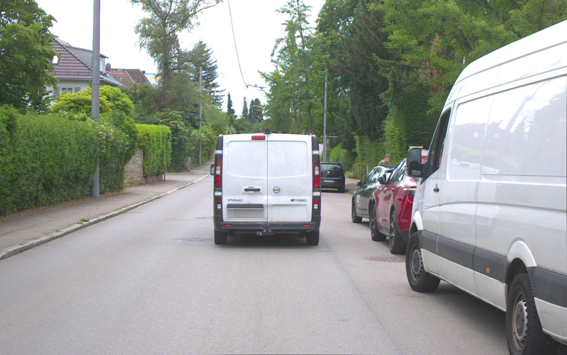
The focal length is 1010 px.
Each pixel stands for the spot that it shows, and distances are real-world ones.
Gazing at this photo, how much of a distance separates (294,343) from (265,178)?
328 inches

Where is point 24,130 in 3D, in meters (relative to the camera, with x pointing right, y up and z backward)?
(-5.71, 0.95, -22.43)

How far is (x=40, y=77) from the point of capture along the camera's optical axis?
40.5 metres

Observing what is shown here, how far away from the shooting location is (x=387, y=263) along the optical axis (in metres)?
15.0

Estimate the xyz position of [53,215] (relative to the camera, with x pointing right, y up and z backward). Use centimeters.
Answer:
(-541, -98, -2401)

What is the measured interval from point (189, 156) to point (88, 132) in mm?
46242

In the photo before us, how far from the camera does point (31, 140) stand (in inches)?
908

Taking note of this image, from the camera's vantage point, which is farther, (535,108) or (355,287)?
(355,287)

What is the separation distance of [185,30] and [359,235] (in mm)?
59210

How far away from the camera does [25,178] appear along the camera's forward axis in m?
23.3

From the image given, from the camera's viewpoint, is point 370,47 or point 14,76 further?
point 370,47

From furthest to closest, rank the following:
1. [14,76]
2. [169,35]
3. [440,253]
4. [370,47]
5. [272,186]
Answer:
[169,35]
[370,47]
[14,76]
[272,186]
[440,253]

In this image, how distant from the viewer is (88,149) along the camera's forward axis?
1213 inches

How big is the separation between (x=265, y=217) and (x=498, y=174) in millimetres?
8295

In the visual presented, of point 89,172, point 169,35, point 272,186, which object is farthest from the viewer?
point 169,35

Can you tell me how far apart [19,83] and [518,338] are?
34.0 metres

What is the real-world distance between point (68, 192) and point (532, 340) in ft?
77.5

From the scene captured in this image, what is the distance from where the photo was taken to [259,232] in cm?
1654

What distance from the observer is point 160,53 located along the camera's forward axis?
7524cm

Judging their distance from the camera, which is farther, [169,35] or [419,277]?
[169,35]

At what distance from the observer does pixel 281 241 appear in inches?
719

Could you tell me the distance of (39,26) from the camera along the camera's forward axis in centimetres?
3642

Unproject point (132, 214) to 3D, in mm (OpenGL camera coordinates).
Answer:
(-4010, -1096, -27255)
